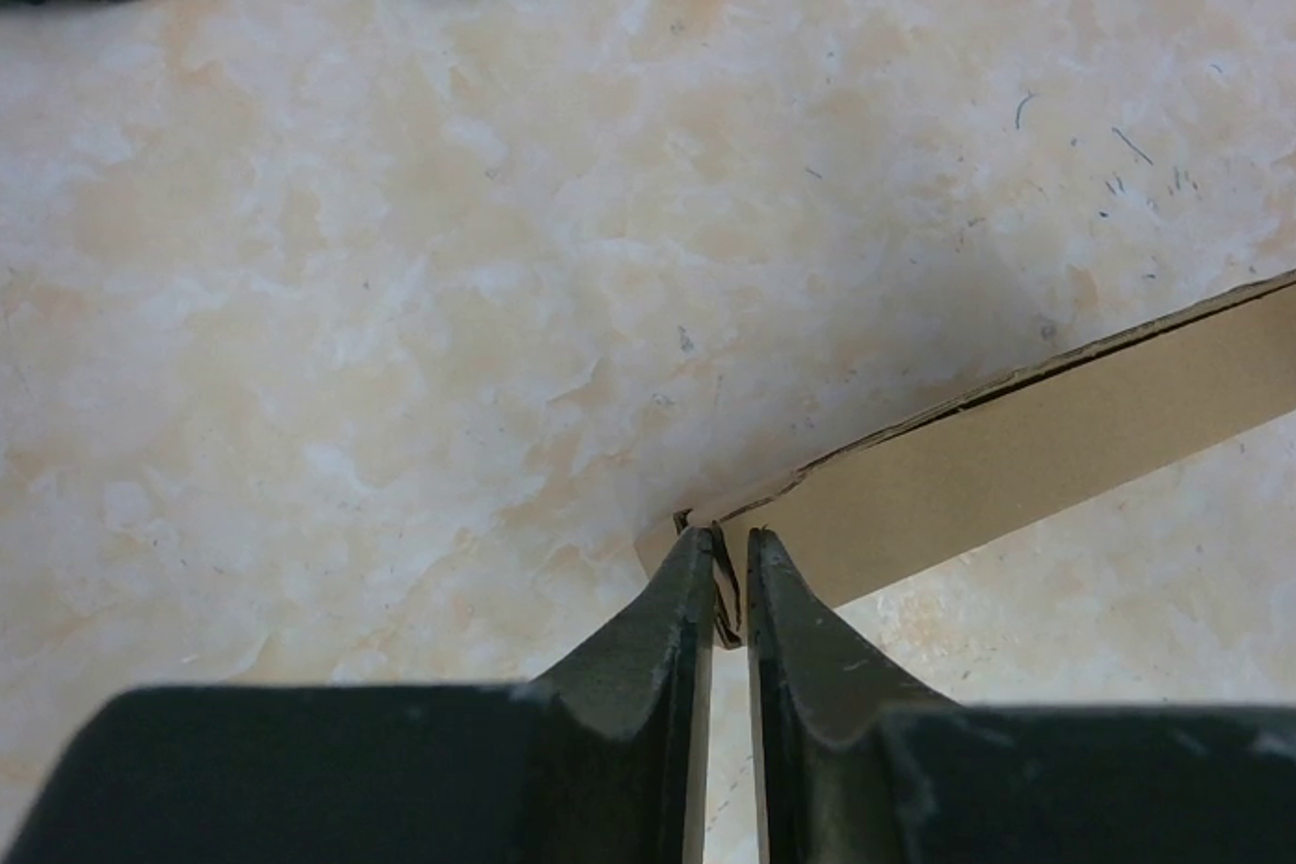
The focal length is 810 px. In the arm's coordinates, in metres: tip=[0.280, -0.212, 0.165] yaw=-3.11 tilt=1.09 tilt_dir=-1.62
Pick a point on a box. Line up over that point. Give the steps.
Box: at (1125, 404)
Spot straight below the gripper: (730, 550)
Offset right in the picture ≈ 0.097 m
Offset up in the picture ≈ 0.038 m
Picture right, in the arm's axes = (cos(yaw), sin(yaw)) = (cos(-3.11), sin(-3.11)) = (-1.000, -0.032)
Picture up, in the arm's axes = (-sin(yaw), cos(yaw)) = (0.032, -1.000)
Move = offset right * picture right + offset up * picture up = 0.097 * (-1.000, -0.032) + 0.038 * (0.032, -1.000) = (-0.096, -0.041) m
Target = tip + move = (0.280, -0.212) + (-0.096, -0.041) = (0.184, -0.253) m
Length of the move = sqrt((-0.096)^2 + (-0.041)^2) = 0.104 m
Already lined up (within 0.02 m)? 0.104 >= 0.02, so no
